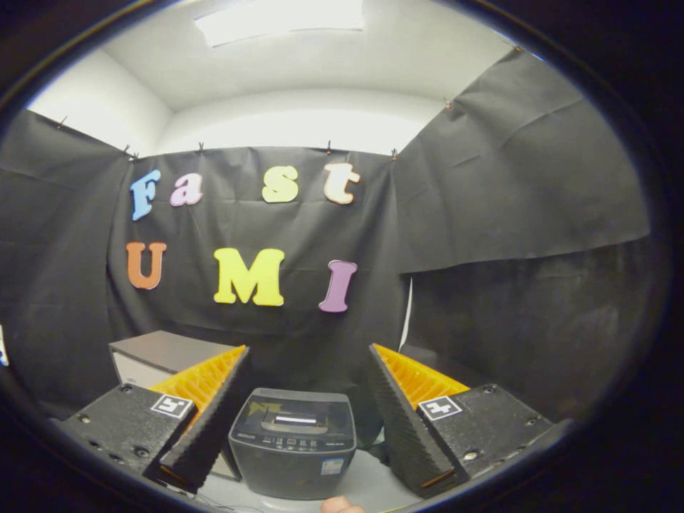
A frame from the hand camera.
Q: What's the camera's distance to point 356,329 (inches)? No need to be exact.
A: 43 in
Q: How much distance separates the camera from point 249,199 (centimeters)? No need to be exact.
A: 104 cm
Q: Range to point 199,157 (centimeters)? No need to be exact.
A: 100 cm
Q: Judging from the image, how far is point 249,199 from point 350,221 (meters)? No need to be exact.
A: 0.52 m
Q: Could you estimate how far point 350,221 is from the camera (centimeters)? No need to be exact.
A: 112 cm
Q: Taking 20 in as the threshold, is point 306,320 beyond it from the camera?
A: yes
